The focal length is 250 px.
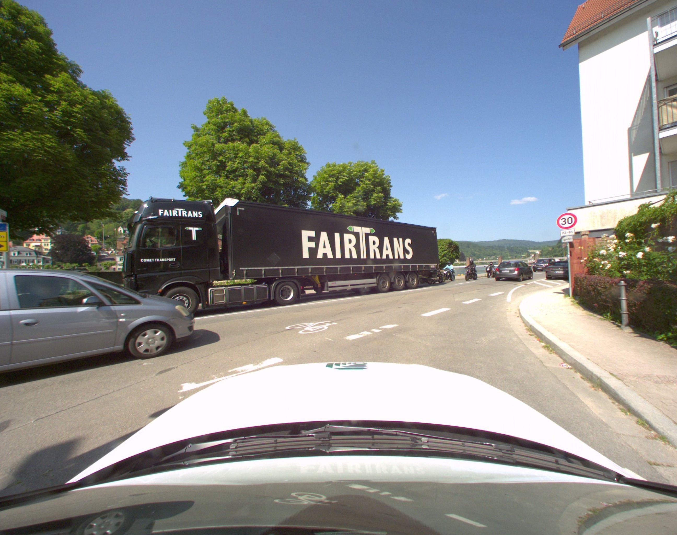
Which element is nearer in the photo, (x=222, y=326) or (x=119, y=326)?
(x=119, y=326)

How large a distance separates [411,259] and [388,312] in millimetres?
8344

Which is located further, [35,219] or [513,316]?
[35,219]

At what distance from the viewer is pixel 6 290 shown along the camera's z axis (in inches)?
160

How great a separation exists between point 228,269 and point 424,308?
23.4 ft

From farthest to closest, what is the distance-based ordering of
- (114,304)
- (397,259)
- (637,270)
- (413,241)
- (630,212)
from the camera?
(413,241)
(397,259)
(630,212)
(637,270)
(114,304)

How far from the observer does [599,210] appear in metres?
9.05

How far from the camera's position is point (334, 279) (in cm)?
1250

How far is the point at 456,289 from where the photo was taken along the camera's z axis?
46.1 feet

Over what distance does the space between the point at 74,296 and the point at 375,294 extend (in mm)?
10620

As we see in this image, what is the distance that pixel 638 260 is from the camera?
5.86 m

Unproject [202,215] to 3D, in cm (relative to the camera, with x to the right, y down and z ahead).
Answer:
(-487, -173, 879)

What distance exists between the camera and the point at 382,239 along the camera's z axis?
14.0m

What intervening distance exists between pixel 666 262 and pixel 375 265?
9.99m

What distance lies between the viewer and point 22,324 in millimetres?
3501

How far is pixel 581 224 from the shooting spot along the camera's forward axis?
9126mm

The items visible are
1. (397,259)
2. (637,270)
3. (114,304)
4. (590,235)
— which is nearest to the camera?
(114,304)

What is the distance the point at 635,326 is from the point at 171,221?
1179cm

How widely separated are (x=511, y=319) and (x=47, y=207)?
2441 cm

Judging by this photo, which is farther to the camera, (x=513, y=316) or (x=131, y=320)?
(x=513, y=316)

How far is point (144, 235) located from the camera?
25.1ft

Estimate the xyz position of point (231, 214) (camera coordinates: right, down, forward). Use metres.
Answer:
(-4.07, -1.85, 9.21)

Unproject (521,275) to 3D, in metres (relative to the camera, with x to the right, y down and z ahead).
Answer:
(12.78, 0.69, 18.12)
